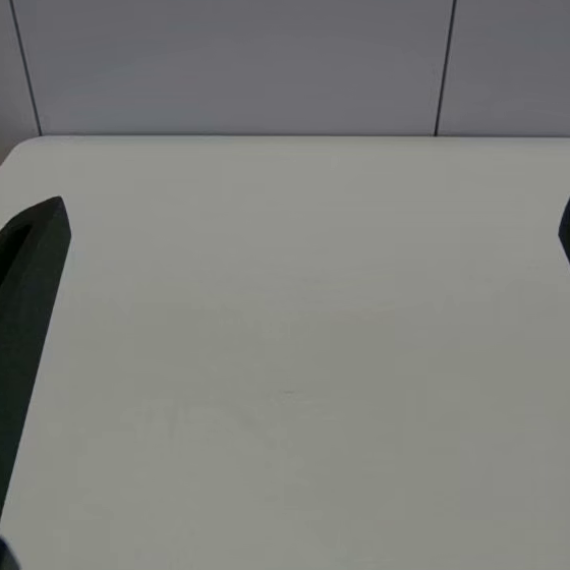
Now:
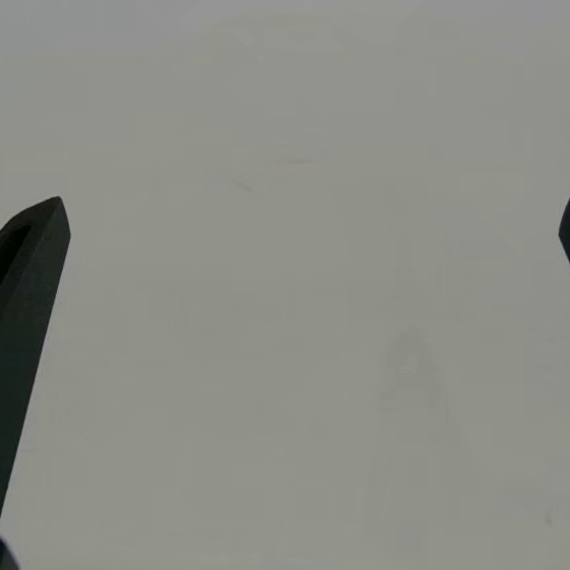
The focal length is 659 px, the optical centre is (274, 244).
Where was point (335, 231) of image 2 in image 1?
[325, 459]
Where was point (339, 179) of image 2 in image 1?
[328, 404]
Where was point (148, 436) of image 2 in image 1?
out of view
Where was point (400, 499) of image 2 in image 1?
out of view
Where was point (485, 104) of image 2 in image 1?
[453, 315]
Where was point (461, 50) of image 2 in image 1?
[434, 256]
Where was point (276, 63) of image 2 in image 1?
[274, 279]
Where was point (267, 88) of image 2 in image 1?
[267, 307]
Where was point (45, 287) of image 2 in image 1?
on the gripper
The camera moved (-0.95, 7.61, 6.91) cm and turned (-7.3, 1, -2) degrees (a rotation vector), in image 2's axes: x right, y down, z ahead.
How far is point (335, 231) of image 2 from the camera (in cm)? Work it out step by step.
Same point in image 1: (325, 459)
Lens distortion: small
Without the rotation = (325, 459) rotated by (7.3, -1, 2) degrees = (306, 371)
Shift in y = 371 - 231 = 140 px
Pixels from centre = 371 - 244 = 127 px
Depth = (focal length · move down - pixels from centre · move ahead) / shift = (659 · 7.61 - 127 · 6.91) / 140 = (5014.99 - 877.57) / 140 = 4137.42 / 140 = 29.6 cm
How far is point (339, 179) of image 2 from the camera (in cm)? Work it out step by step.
Same point in image 1: (328, 404)
Lens distortion: small
Without the rotation = (328, 404) rotated by (7.3, -1, 2) degrees = (311, 319)
Shift in y = 319 - 179 = 140 px
Pixels from centre = 319 - 244 = 75 px
Depth = (focal length · move down - pixels from centre · move ahead) / shift = (659 · 7.61 - 75 · 6.91) / 140 = (5014.99 - 518.25) / 140 = 4496.74 / 140 = 32.1 cm
